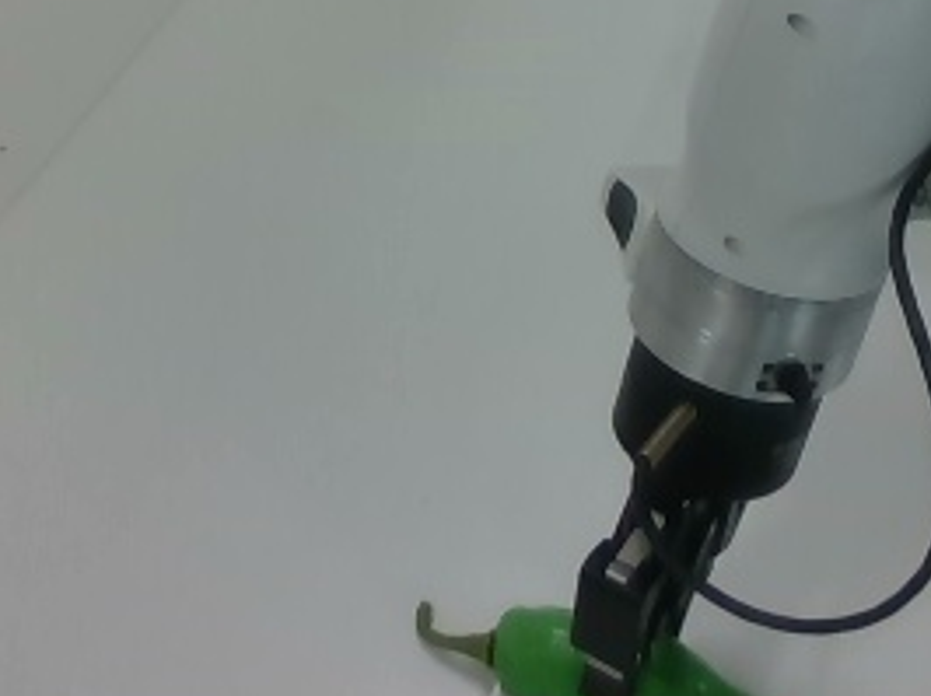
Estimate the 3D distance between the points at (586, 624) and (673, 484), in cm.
6.6
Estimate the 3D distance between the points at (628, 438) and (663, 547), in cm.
4.3
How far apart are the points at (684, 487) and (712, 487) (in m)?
0.010
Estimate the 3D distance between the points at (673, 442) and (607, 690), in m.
0.125
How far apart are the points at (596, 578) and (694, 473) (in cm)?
5.4
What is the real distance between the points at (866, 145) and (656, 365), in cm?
13.2
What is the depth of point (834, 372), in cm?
77.2
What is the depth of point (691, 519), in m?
0.821
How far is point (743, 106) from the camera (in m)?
0.720
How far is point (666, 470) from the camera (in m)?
0.800
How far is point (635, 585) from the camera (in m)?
0.794
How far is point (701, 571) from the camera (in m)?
0.890
